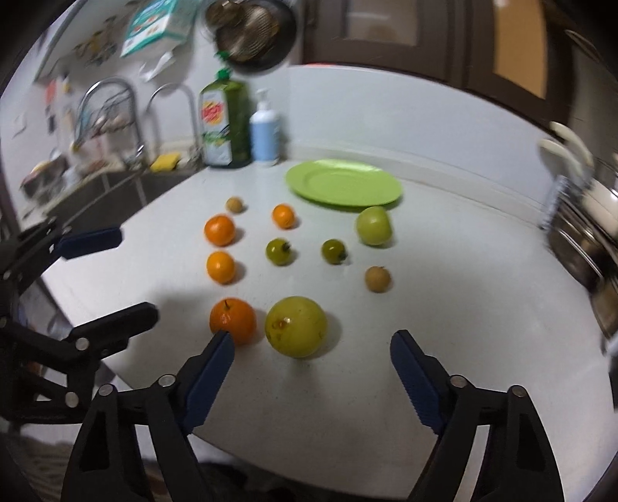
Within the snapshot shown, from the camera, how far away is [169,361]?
0.559ft

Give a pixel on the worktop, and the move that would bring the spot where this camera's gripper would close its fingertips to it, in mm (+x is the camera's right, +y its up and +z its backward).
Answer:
(443,294), offset (150, 3, -114)

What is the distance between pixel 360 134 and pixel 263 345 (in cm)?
49.2

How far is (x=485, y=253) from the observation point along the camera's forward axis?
0.307m

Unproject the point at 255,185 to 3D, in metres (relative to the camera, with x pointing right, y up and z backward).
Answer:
(-0.110, 0.154, -0.434)

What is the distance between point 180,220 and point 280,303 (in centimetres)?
27.0

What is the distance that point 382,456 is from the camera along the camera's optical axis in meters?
0.124

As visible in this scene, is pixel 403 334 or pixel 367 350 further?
pixel 367 350

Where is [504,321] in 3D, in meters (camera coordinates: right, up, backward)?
(0.230, -0.067, -0.211)

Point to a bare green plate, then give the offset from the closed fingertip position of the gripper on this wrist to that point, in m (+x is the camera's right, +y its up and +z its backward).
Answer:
[343, 187], offset (0.057, 0.183, -0.299)

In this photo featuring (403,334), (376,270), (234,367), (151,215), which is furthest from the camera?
(151,215)

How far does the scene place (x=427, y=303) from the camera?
234mm

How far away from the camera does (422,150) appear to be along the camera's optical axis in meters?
0.454

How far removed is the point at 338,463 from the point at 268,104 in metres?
0.588

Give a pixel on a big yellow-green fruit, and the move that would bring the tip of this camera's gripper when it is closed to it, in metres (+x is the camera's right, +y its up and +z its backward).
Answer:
(296, 326), offset (-0.012, -0.006, -0.031)

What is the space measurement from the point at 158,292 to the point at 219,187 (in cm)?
28.0

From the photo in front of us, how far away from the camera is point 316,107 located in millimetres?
467

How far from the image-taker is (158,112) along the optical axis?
0.560m

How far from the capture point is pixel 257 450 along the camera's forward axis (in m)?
0.126
